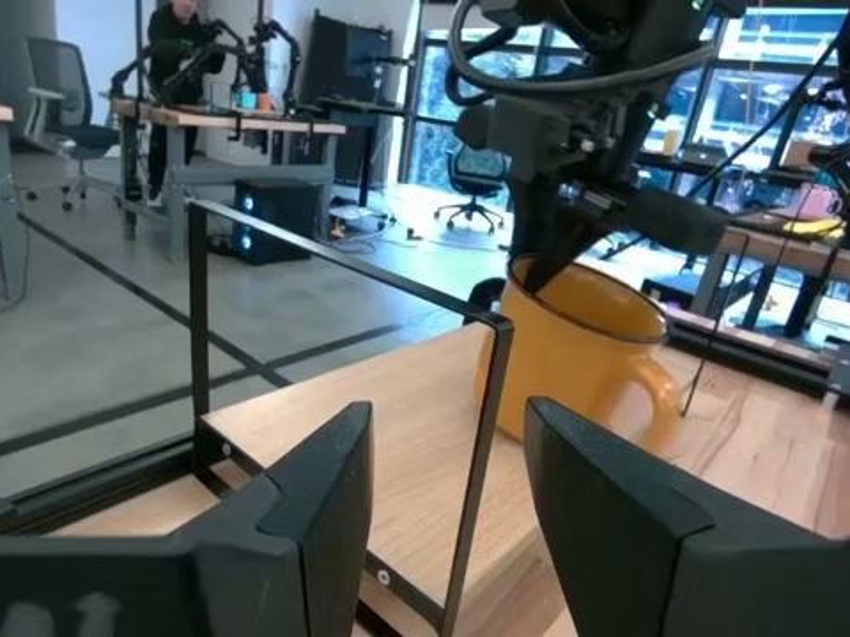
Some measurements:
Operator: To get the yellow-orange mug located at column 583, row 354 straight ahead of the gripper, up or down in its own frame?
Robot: down
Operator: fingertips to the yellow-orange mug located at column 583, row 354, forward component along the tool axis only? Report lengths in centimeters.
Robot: around 21.8 centimeters
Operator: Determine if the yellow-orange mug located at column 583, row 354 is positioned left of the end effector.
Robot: no
